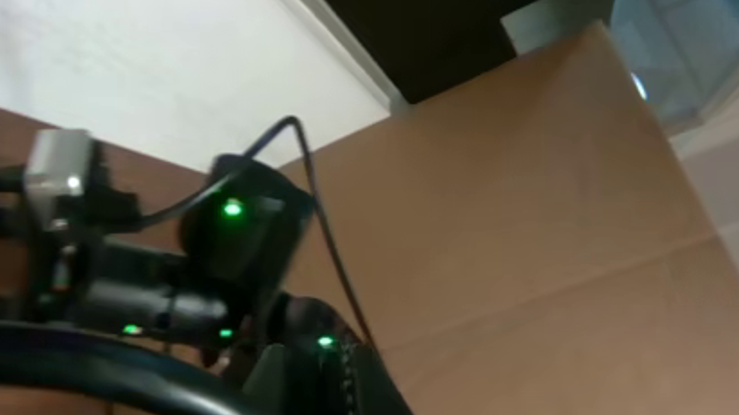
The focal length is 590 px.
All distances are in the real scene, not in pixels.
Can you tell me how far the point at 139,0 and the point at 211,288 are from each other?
0.364 m

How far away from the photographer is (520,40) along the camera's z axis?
1.135m

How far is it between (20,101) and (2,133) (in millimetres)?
45

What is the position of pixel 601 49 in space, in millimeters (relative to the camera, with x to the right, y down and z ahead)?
(406, -281, 1050)

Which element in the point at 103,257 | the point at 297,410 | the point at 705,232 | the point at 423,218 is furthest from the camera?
the point at 423,218

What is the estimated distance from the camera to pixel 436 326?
3.556 ft

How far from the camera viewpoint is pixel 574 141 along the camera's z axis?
1.050 metres

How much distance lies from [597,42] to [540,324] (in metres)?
0.506

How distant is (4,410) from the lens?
0.537m

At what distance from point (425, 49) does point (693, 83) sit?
251.5cm

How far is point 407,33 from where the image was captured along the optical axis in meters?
0.972

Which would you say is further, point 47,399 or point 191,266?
point 47,399

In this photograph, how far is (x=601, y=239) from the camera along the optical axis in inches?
40.27

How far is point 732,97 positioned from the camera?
7.221ft

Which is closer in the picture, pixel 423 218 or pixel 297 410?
pixel 297 410

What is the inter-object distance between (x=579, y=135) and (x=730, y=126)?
208.7 cm

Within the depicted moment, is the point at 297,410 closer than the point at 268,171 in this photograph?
Yes

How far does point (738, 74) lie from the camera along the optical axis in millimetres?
2018

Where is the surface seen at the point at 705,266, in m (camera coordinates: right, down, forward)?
(0.529, 0.092, 0.976)

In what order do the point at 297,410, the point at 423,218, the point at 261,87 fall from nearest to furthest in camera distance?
the point at 297,410
the point at 261,87
the point at 423,218

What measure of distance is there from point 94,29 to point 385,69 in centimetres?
57.5

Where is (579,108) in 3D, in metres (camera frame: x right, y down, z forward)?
(0.367, -0.176, 1.052)

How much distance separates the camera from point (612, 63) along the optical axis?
1.043 m
